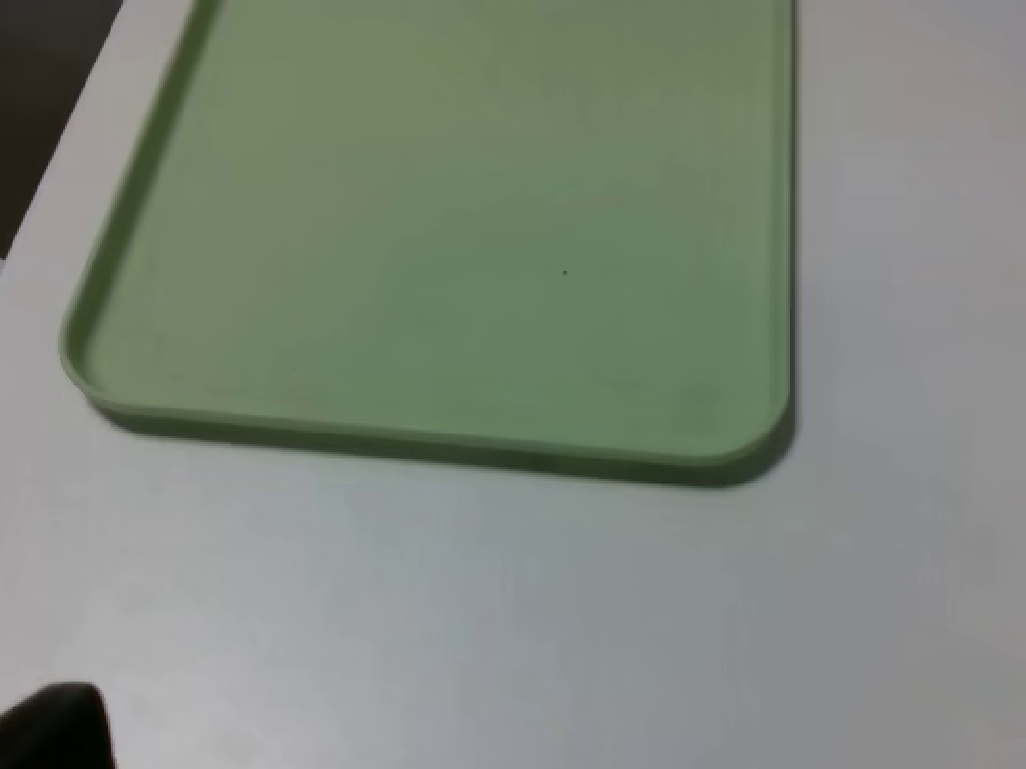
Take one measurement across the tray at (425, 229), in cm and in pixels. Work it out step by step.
Physical size ≈ 26.8 cm
Opposite edges: (98, 241), (788, 241)
Apparent size = 788 - 98 = 690 px
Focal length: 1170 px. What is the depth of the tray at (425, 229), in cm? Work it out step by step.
Distance from the camera = focal length * physical size / apparent size = 1170 * 26.8 / 690 = 45.4 cm
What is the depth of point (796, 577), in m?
0.389
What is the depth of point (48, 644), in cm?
37.5
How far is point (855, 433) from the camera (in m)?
0.419
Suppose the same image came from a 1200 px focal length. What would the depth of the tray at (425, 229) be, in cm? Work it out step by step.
Distance from the camera = focal length * physical size / apparent size = 1200 * 26.8 / 690 = 46.6 cm
